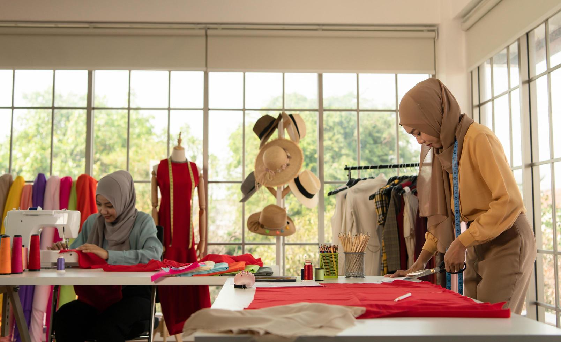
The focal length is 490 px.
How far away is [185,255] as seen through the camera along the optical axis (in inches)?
175

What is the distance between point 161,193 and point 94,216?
1.10m

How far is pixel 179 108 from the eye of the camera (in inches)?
201

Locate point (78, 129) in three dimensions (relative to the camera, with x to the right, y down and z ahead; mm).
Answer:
(-2090, -424, 5109)

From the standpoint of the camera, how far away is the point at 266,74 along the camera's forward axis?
203 inches

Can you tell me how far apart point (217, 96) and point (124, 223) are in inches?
86.3

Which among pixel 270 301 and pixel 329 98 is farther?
pixel 329 98

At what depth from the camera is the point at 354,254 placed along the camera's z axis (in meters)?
2.31

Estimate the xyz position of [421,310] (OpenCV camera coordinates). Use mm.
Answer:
(397, 393, 1394)

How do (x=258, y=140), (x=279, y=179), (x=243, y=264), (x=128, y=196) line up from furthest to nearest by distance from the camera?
1. (x=258, y=140)
2. (x=279, y=179)
3. (x=128, y=196)
4. (x=243, y=264)

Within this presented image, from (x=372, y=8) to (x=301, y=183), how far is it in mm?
1932

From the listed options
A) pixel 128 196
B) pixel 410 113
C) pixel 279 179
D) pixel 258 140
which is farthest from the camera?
pixel 258 140

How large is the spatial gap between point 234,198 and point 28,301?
6.81 ft

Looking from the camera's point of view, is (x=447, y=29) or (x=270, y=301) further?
(x=447, y=29)

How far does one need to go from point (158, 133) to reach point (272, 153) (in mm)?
1444

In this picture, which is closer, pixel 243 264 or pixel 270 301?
pixel 270 301

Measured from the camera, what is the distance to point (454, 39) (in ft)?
15.9

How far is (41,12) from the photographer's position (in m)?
4.84

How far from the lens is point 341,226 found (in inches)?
175

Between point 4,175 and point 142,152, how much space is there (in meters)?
1.27

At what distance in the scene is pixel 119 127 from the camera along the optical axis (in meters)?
5.11

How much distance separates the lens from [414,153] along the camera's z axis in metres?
5.20

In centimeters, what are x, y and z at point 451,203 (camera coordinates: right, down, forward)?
(78, 15, 226)
